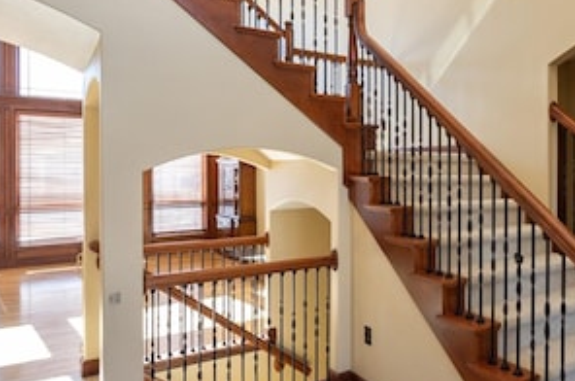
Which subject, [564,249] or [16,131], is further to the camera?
[16,131]

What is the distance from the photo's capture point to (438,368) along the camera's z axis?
2.70 m

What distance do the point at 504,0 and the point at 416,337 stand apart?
108 inches

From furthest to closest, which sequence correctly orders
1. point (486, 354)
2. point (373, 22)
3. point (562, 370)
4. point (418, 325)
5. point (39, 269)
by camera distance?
point (39, 269) → point (373, 22) → point (418, 325) → point (486, 354) → point (562, 370)

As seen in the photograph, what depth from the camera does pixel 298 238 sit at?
5.77 m

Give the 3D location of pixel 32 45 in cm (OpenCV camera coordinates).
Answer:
(-173, -105, 387)

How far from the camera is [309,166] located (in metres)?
4.26

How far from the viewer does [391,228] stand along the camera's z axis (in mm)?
3153

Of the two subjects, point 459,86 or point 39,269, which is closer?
point 459,86

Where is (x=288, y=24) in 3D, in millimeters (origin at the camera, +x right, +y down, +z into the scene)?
(52, -1257, 3643)

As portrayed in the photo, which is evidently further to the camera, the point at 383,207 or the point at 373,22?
the point at 373,22

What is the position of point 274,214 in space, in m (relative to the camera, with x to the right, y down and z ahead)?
(-0.06, 0.27, 5.69)

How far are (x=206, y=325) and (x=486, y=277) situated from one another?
161 inches

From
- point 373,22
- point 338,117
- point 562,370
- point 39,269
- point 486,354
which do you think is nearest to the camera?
point 562,370

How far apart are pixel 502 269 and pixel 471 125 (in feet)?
5.50

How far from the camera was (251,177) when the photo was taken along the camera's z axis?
10.4m

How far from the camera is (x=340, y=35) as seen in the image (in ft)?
20.1

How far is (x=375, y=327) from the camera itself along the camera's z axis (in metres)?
3.34

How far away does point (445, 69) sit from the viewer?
14.1 ft

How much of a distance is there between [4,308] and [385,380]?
5.11 m

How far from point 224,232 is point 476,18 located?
24.5ft

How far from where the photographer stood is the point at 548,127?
129 inches

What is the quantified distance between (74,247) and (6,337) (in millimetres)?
4269
